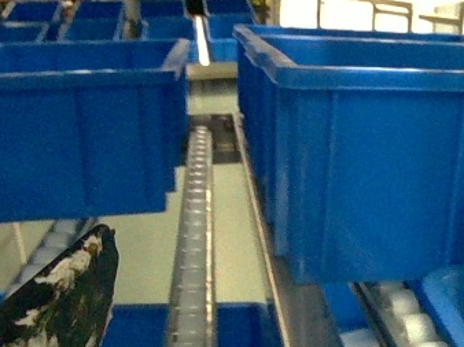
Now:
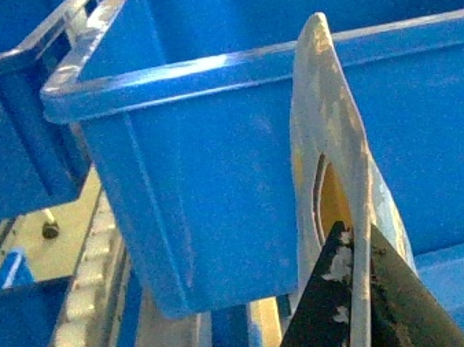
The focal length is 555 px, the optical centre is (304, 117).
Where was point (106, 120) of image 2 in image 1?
[317, 95]
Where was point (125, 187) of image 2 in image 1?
[311, 153]
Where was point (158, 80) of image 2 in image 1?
[369, 70]
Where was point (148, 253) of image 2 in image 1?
[310, 211]
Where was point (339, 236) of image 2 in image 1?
on the gripper
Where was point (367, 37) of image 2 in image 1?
out of view
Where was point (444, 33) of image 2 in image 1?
out of view
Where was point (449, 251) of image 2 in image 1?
out of view
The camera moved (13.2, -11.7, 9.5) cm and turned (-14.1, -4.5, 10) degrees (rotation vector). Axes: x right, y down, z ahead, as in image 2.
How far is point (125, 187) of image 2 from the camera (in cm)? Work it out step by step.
Same point in image 1: (311, 153)
Lens distortion: small
With the camera's turn undone = (311, 153) rotated by (14.1, 4.5, -10) degrees = (349, 10)
Disparity in x = 349 − 125 = 224 px
Pixels from centre = 349 − 304 = 45 px
Depth = (focal length × move right − pixels from centre × move ahead) ÷ disparity = (555 × 13.2 − 45 × 9.5) ÷ 224 = (7326 − 427.5) ÷ 224 = 6898.5 ÷ 224 = 30.8 cm
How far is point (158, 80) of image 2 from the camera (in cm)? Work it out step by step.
Same point in image 1: (369, 70)
Lens distortion: small
With the camera's turn undone = (369, 70) rotated by (14.1, 4.5, -10) degrees = (396, -90)
Disparity in x = 396 − 158 = 238 px
Pixels from centre = 396 − 304 = 92 px
Depth = (focal length × move right − pixels from centre × move ahead) ÷ disparity = (555 × 13.2 − 92 × 9.5) ÷ 238 = (7326 − 874) ÷ 238 = 6452 ÷ 238 = 27.1 cm
